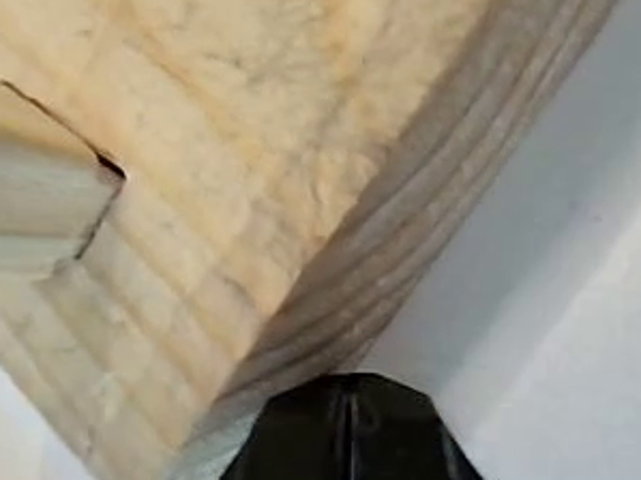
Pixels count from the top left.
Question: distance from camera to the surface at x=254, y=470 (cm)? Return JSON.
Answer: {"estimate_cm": 6.6}

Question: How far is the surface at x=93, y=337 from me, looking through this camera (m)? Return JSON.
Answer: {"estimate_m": 0.088}

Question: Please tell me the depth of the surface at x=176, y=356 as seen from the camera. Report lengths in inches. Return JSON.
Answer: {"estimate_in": 3.2}

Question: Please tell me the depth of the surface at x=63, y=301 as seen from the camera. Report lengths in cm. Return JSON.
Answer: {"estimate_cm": 9.1}

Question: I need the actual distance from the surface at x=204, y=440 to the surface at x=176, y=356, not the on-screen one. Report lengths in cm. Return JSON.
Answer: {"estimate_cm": 1.2}

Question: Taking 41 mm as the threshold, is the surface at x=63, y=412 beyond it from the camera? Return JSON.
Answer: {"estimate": true}

